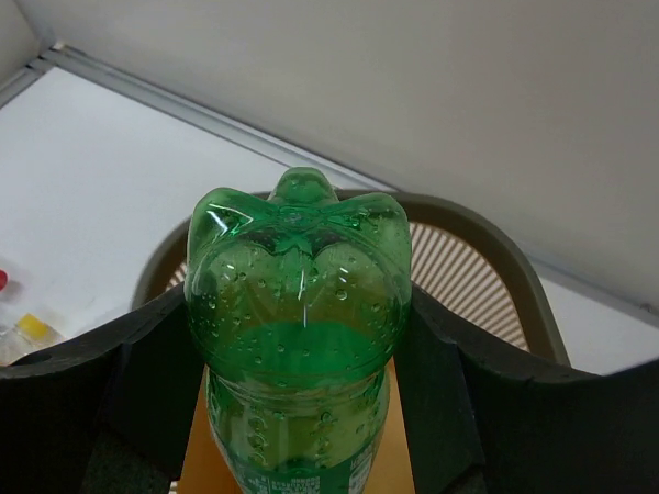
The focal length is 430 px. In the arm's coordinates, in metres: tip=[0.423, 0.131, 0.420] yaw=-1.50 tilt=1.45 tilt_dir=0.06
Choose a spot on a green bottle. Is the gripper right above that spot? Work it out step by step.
Green bottle: at (299, 285)
Where the gripper would land: (300, 282)
Offset right in the picture ≈ 0.001 m
Offset up in the picture ≈ -0.019 m
Picture right, in the arm's axes = (cos(yaw), sin(yaw)) = (cos(-1.50), sin(-1.50)) = (0.071, -0.997)
Picture up, in the arm's axes = (-sin(yaw), cos(yaw)) = (0.997, 0.071)
Move = offset right × picture right + offset up × picture up = 0.001 × (0.071, -0.997) + (-0.019) × (0.997, 0.071) = (-0.019, -0.002) m
Target = tip + move = (0.423, 0.131) + (-0.019, -0.002) = (0.404, 0.129) m
Length of the move = √((-0.019)² + (-0.002)²) = 0.019 m
Lined up (within 0.02 m)? 0.019 < 0.02, so yes
